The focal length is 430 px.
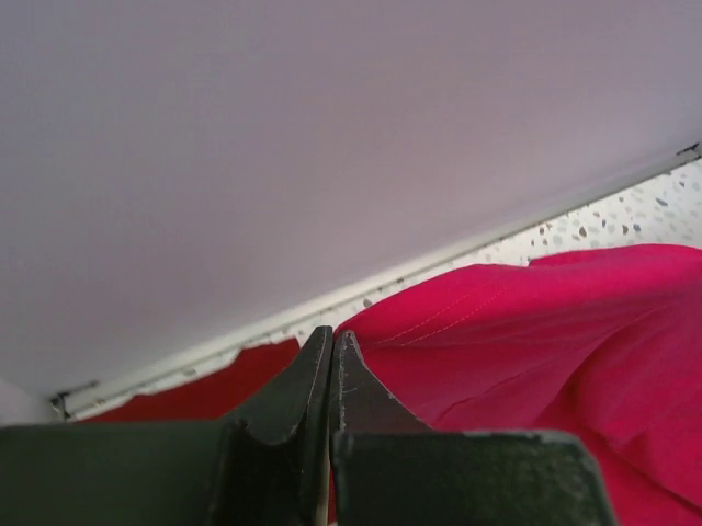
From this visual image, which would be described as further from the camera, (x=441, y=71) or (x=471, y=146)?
(x=471, y=146)

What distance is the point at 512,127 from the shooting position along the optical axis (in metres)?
0.527

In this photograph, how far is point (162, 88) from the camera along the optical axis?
30.6 cm

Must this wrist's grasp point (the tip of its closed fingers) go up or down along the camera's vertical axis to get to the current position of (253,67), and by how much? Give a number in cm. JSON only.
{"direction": "up", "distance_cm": 17.7}

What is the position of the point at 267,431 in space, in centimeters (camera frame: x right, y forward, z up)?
(-1.4, 6.7, -2.6)

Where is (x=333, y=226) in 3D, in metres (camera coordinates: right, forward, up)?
(-0.029, 0.511, 0.048)

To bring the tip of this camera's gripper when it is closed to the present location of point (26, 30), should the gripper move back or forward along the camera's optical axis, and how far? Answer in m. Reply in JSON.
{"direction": "forward", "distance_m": 0.101}

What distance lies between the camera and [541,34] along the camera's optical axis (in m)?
0.435

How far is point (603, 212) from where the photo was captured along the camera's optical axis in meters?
0.716

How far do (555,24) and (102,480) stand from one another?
52.9cm

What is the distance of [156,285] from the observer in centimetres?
45.0

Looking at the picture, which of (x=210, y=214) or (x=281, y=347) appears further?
(x=281, y=347)

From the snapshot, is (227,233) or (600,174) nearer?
(227,233)

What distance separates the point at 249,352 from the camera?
533mm

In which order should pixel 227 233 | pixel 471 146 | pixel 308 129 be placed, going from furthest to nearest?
pixel 471 146 > pixel 227 233 > pixel 308 129

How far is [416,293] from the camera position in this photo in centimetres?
17.9

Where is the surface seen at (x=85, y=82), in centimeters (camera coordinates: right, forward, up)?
(-18.2, 28.1, 12.2)

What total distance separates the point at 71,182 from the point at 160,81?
0.353 feet

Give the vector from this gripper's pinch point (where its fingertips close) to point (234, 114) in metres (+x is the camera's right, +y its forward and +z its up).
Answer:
(-0.093, 0.198, 0.148)

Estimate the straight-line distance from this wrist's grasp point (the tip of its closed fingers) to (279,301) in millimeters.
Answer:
439

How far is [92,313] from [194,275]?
0.353ft

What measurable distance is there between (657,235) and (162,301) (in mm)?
743

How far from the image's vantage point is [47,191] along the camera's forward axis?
32.2 centimetres

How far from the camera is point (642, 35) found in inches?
20.13

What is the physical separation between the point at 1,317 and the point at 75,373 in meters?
0.133

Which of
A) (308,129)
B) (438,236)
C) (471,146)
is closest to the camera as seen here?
(308,129)

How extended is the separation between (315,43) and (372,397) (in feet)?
1.051
